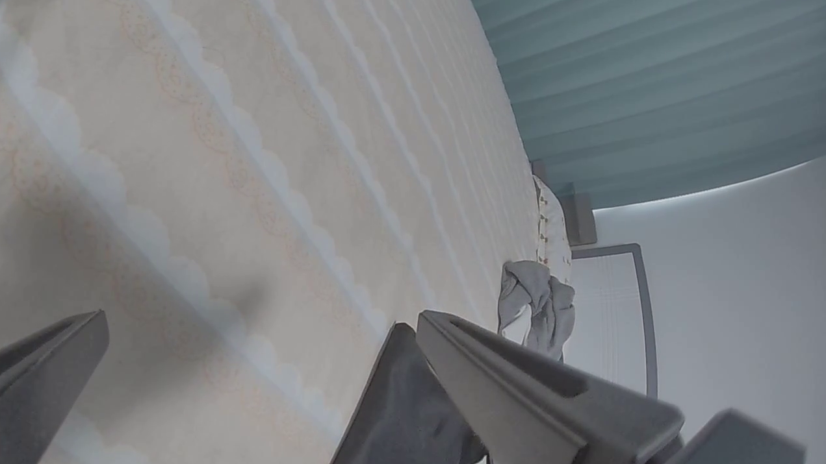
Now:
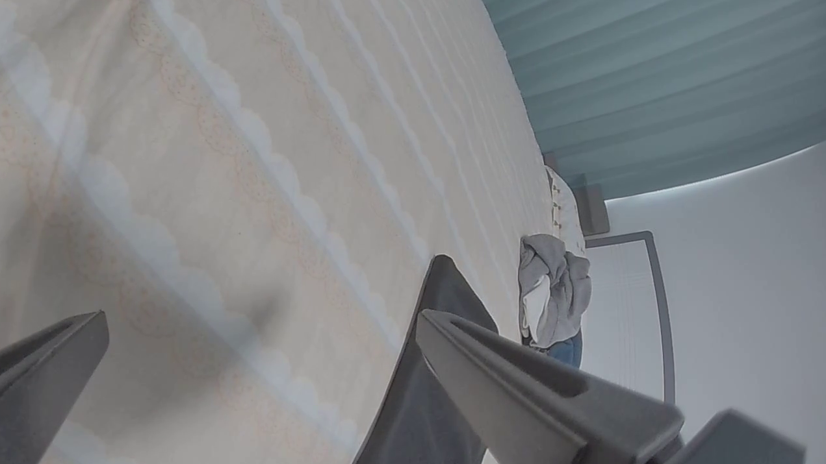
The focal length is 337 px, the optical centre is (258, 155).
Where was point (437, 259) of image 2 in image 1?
[394, 329]
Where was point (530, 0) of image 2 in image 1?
[524, 5]
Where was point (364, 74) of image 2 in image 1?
[315, 122]
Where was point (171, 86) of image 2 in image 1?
[23, 191]
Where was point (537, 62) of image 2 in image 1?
[529, 68]
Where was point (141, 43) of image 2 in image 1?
out of view
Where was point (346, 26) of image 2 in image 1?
[295, 61]
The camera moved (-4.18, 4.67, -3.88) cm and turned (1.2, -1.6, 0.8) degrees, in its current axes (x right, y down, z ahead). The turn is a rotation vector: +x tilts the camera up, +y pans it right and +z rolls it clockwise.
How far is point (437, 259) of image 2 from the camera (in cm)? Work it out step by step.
Same point in image 1: (394, 329)
Lens distortion: too large to triangulate
Estimated depth ≈ 26.5 cm
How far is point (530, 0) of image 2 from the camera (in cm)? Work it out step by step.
Same point in image 1: (524, 5)
Lens distortion: too large to triangulate
Estimated depth ≈ 111.6 cm
